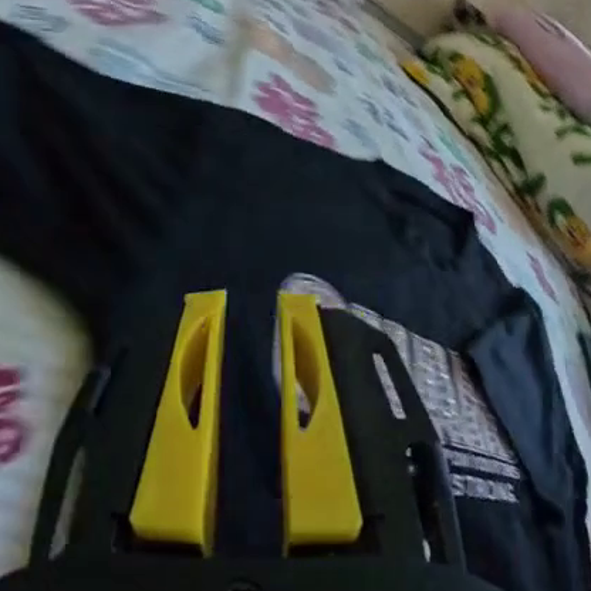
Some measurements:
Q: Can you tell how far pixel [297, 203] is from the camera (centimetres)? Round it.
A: I'd estimate 47 cm.
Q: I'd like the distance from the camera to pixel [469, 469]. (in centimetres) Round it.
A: Pixel [469, 469] sits about 41 cm away.
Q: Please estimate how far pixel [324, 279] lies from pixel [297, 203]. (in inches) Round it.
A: They're about 4 in apart.
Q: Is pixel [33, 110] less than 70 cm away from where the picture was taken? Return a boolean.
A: true
